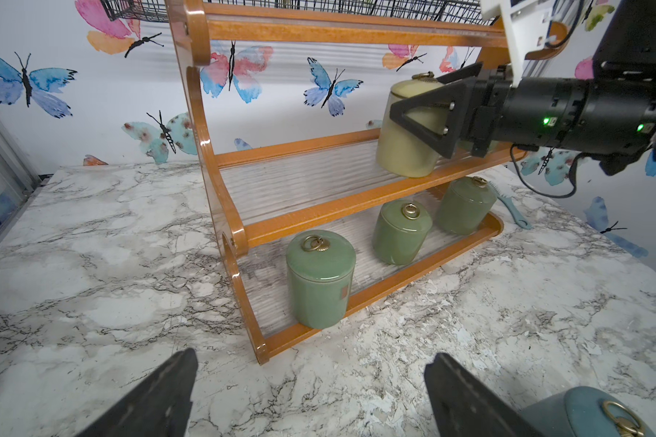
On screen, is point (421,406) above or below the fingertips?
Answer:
In the image, point (421,406) is below the fingertips.
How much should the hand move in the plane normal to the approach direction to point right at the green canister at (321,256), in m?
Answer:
Shift 0.013m to the right and 0.063m down.
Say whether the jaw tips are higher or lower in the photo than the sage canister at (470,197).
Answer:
In the photo, the jaw tips appear lower than the sage canister at (470,197).
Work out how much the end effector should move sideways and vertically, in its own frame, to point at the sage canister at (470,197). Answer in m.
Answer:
Go 0.260m to the right and 0.058m down.
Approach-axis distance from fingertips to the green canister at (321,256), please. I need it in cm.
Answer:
The green canister at (321,256) is 15.8cm ahead.
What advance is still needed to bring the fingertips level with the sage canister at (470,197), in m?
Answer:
Estimated 0.308m.
